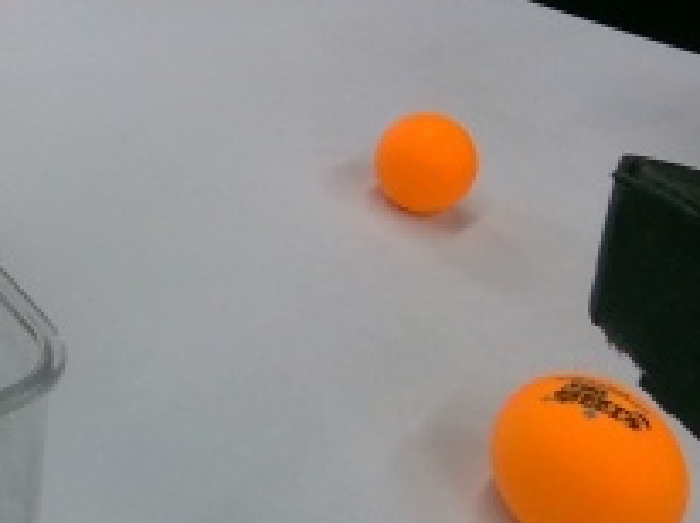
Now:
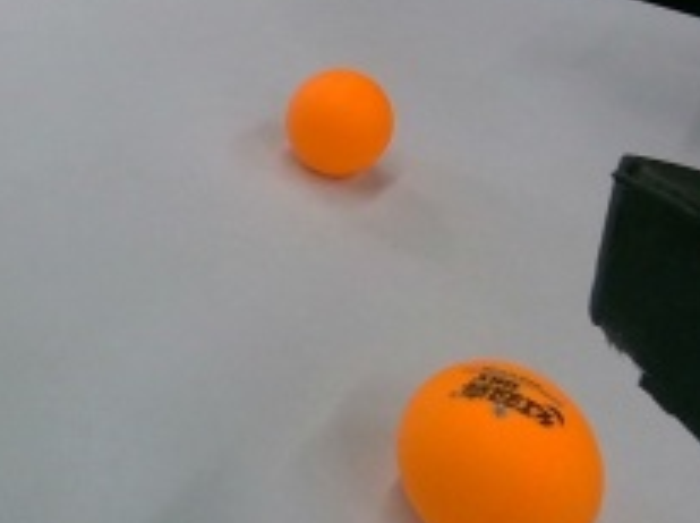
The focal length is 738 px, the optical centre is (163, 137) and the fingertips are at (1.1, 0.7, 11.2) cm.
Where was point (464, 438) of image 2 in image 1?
[556, 438]
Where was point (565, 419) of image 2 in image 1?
[651, 425]
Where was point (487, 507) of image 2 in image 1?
[578, 501]
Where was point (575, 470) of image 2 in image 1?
[662, 471]
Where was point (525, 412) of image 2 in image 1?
[614, 416]
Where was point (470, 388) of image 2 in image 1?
[562, 393]
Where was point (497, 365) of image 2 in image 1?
[587, 376]
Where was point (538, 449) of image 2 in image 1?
[627, 450]
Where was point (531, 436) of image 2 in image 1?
[620, 438]
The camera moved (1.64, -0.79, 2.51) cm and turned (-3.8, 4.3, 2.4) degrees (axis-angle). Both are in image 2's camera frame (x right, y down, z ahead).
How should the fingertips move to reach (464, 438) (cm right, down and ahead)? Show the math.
In image 1: (556, 438)
Lens distortion: small
With the camera's turn undone = (556, 438) rotated by (3.8, -4.3, -2.4) degrees = (490, 358)
Disparity in y = 358 - 438 = -80 px
Pixels from centre = 358 - 137 = 221 px
Depth = (focal length * move down - pixels from centre * move ahead) / disparity = (738 * (-0.79) - 221 * 2.51) / (-80) = (-583.02 - 554.71) / (-80) = -1137.73 / (-80) = 14.2 cm
Right of the camera = (x - centre x) * depth / focal length = (464 - 163) * 14.2 / 738 = 5.8 cm
Down from the camera = (y - centre y) * depth / focal length = (438 - 137) * 14.2 / 738 = 5.8 cm
From the fingertips = (right, down, depth) - fingertips = (5.8, 5.8, 14.2) - (1.1, 0.7, 11.2) = (4.7, 5.1, 3.0) cm
Is that point where the fingertips would close? no
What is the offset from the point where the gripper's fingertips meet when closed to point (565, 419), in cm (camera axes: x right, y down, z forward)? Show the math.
In image 1: (651, 425)
Lens distortion: small
With the camera's turn undone = (651, 425) rotated by (3.8, -4.3, -2.4) degrees = (575, 341)
Disparity in y = 341 - 419 = -78 px
Pixels from centre = 341 - 137 = 204 px
Depth = (focal length * move down - pixels from centre * move ahead) / disparity = (738 * (-0.79) - 204 * 2.51) / (-78) = (-583.02 - 512.04) / (-78) = -1095.06 / (-78) = 14.0 cm
Right of the camera = (x - centre x) * depth / focal length = (565 - 163) * 14.0 / 738 = 7.6 cm
Down from the camera = (y - centre y) * depth / focal length = (419 - 137) * 14.0 / 738 = 5.3 cm
From the fingertips = (right, down, depth) - fingertips = (7.6, 5.3, 14.0) - (1.1, 0.7, 11.2) = (6.5, 4.6, 2.8) cm
Is that point where the fingertips would close? no
